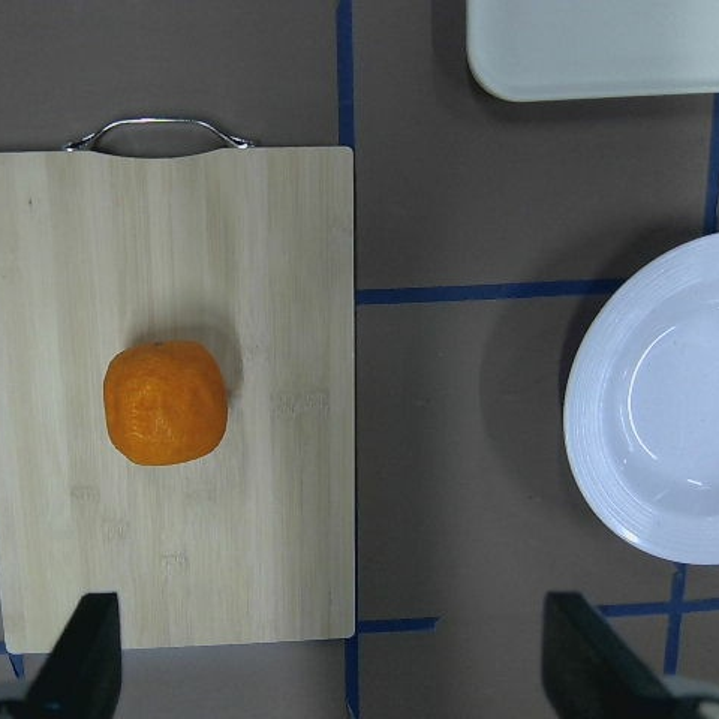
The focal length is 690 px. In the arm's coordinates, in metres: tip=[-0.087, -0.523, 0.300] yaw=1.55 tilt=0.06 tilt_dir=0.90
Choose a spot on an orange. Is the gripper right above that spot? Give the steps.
Orange: pixel (167, 403)
Going straight down, the gripper lands at: (272, 384)
Gap right in the image ≈ -0.060 m
Gap up in the image ≈ 0.003 m
Image right, in the arm's axes = (cos(yaw), sin(yaw)) = (cos(1.55), sin(1.55)) = (0.021, 1.000)
Image up, in the arm's axes = (-sin(yaw), cos(yaw)) = (-1.000, 0.021)
Move = gap right · image right + gap up · image up = -0.060 · (0.021, 1.000) + 0.003 · (-1.000, 0.021) = (-0.004, -0.060) m
Target = tip + move = (-0.087, -0.523) + (-0.004, -0.060) = (-0.091, -0.583) m
Distance to move = √((-0.004)² + (-0.060)²) = 0.060 m
Lined up (within 0.02 m)? 0.060 ≥ 0.02, so no
